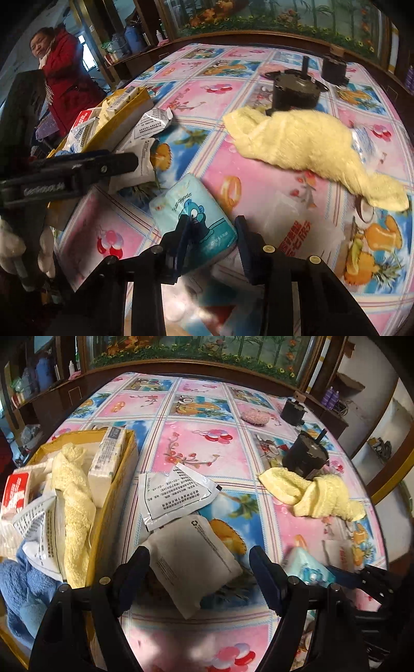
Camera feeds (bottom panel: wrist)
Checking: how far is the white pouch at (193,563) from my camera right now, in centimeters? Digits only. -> 12.8
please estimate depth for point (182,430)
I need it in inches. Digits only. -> 9.0
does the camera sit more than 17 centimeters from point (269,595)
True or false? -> False.
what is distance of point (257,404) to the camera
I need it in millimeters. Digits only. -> 352
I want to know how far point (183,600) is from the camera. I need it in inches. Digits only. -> 4.4
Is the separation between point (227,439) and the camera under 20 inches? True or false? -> True.
